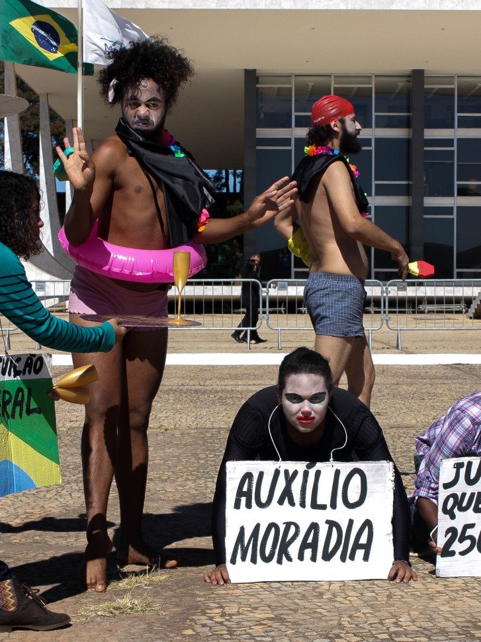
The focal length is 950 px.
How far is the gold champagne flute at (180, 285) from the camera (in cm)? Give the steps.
Edge pixels: (182, 250), (178, 325)
Actual size ≈ 27.4 cm
Size in pixels = √((182 − 178)² + (325 − 250)²) = 75 px
Distance from the camera = focal length × actual size / size in pixels = 950 × 27.4 / 75 = 347.1 cm
